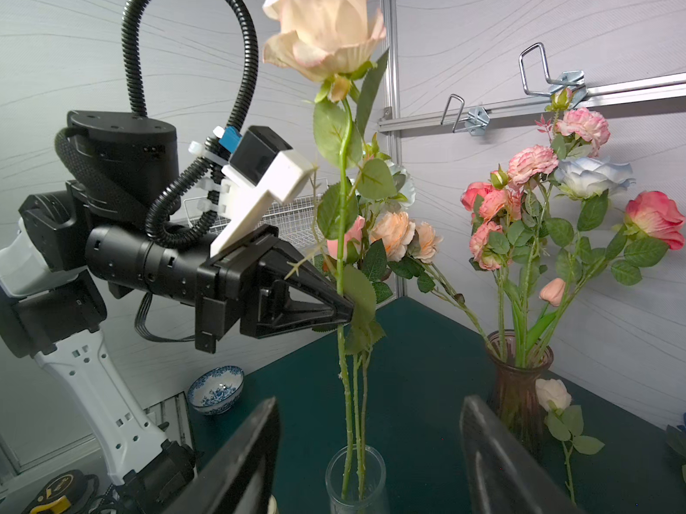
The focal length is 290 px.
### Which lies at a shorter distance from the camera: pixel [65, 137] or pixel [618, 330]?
pixel [65, 137]

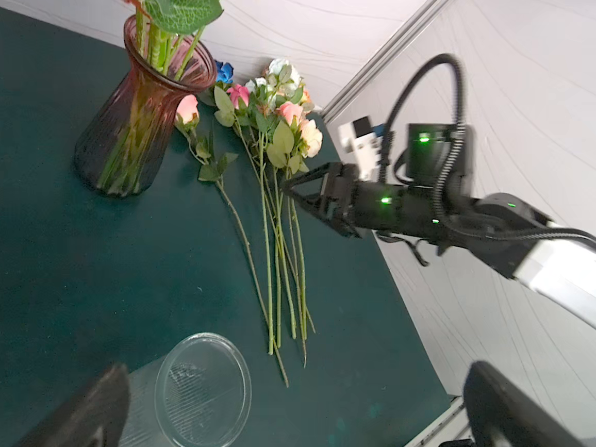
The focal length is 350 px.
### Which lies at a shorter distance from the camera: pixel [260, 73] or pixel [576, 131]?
pixel [576, 131]

